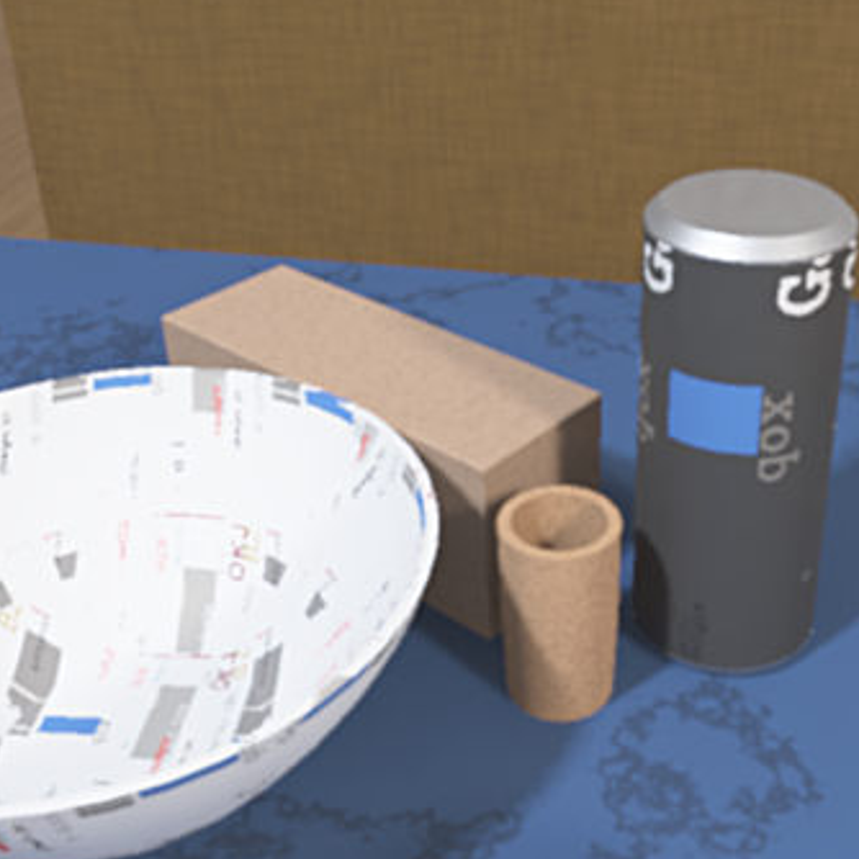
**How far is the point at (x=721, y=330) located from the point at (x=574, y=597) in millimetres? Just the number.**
78

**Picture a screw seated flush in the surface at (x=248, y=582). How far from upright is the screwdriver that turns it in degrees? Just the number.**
49

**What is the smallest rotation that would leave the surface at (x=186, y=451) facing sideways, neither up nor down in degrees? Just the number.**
33

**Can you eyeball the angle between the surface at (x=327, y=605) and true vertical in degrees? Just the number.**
40

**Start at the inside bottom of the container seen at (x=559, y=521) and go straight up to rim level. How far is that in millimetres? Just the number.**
51

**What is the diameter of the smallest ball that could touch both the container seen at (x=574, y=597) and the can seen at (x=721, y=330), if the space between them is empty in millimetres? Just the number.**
13

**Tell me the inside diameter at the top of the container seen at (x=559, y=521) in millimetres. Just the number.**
26

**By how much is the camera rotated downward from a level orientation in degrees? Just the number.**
32

